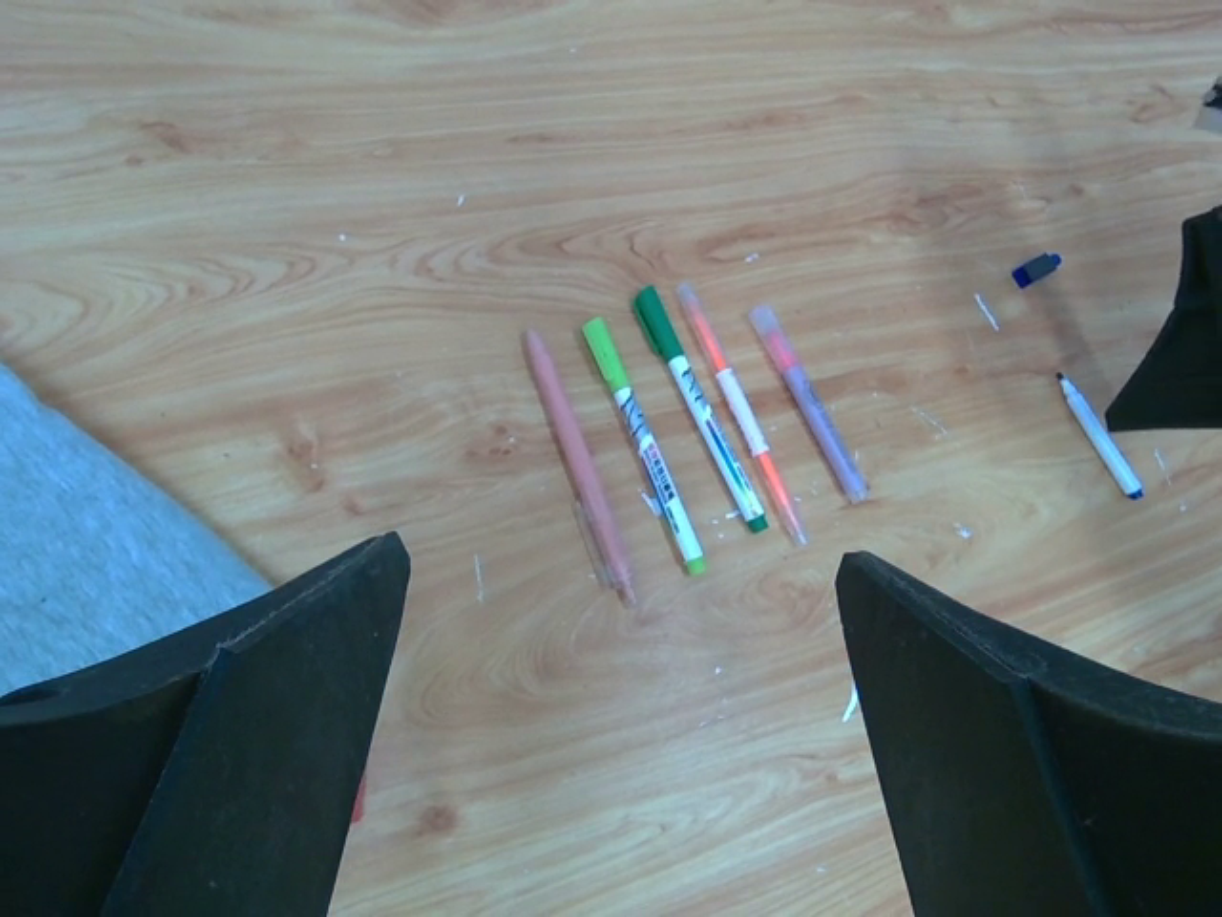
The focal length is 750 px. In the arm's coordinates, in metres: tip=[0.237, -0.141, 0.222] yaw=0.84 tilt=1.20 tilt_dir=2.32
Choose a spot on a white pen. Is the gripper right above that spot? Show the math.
White pen: at (1127, 478)
Going straight down, the gripper lands at: (518, 642)
Error right in the image ≈ 0.354 m
Error up in the image ≈ 0.109 m
Image right, in the arm's axes = (cos(yaw), sin(yaw)) = (cos(0.84), sin(0.84)) = (0.667, 0.745)
Image up, in the arm's axes = (-sin(yaw), cos(yaw)) = (-0.745, 0.667)
Move = error right * image right + error up * image up = 0.354 * (0.667, 0.745) + 0.109 * (-0.745, 0.667) = (0.155, 0.336) m
New position = tip + move = (0.237, -0.141) + (0.155, 0.336) = (0.392, 0.195) m
Length of the move = sqrt(0.155^2 + 0.336^2) = 0.370 m
Lined up (within 0.02 m)? 0.370 >= 0.02, so no
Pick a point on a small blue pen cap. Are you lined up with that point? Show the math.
Small blue pen cap: at (1037, 268)
Going straight down, the gripper lands at: (518, 642)
Error right in the image ≈ 0.308 m
Error up in the image ≈ 0.241 m
Image right, in the arm's axes = (cos(yaw), sin(yaw)) = (cos(0.84), sin(0.84)) = (0.667, 0.745)
Image up, in the arm's axes = (-sin(yaw), cos(yaw)) = (-0.745, 0.667)
Move = error right * image right + error up * image up = 0.308 * (0.667, 0.745) + 0.241 * (-0.745, 0.667) = (0.026, 0.390) m
New position = tip + move = (0.237, -0.141) + (0.026, 0.390) = (0.263, 0.249) m
Length of the move = sqrt(0.026^2 + 0.390^2) = 0.391 m
Lined up (within 0.02 m)? 0.391 >= 0.02, so no
